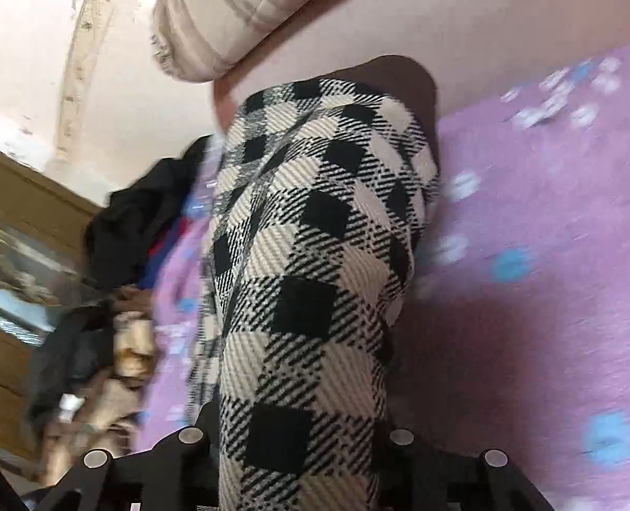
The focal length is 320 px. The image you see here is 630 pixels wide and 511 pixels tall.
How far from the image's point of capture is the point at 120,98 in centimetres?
67.7

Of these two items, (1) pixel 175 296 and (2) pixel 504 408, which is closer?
(2) pixel 504 408

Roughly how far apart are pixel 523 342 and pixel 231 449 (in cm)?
13.5

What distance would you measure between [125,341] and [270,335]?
0.537m

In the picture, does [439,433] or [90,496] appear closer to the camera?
[90,496]

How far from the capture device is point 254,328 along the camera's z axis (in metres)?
0.073

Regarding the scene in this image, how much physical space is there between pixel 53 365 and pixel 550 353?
0.634m

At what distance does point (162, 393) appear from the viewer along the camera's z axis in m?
0.413

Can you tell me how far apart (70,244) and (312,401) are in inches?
49.39

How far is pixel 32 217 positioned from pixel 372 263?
1288 millimetres

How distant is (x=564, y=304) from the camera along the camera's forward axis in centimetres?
12.0

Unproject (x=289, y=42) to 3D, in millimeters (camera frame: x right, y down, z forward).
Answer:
(-22, -227, 284)

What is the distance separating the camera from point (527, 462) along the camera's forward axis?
93 millimetres

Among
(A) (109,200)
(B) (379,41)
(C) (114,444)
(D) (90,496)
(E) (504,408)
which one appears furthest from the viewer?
(A) (109,200)

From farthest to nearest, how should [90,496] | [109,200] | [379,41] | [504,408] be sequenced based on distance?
[109,200] > [379,41] > [504,408] > [90,496]

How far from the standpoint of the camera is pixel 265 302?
0.247 ft

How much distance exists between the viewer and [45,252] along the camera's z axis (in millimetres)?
859

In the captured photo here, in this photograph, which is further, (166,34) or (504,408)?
(166,34)

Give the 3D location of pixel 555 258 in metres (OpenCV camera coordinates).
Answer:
(0.130, -0.003, 0.138)

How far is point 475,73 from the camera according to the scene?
235mm

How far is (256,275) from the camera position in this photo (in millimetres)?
80

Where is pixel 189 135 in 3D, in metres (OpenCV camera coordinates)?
(-0.329, -0.330, 0.774)

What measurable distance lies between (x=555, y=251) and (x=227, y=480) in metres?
0.182
